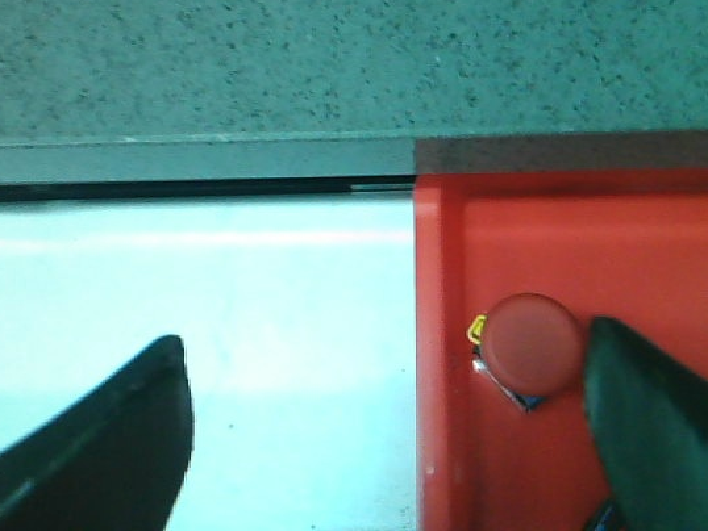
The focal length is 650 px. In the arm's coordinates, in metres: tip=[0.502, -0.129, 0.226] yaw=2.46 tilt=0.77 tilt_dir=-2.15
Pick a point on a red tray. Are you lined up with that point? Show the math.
Red tray: at (649, 242)
Spot straight below the gripper: (436, 436)
Error right in the picture ≈ 0.108 m
Error up in the picture ≈ 0.090 m
Picture right, in the arm's axes = (cos(yaw), sin(yaw)) = (cos(2.46), sin(2.46)) = (-0.777, 0.630)
Picture up, in the arm's axes = (-sin(yaw), cos(yaw)) = (-0.630, -0.777)
Move = error right * picture right + error up * picture up = 0.108 * (-0.777, 0.630) + 0.090 * (-0.630, -0.777) = (-0.141, -0.002) m
New position = tip + move = (0.502, -0.129) + (-0.141, -0.002) = (0.361, -0.131) m
Distance to move = sqrt((-0.141)^2 + (-0.002)^2) = 0.141 m
Lined up (within 0.02 m)? 0.141 >= 0.02, so no
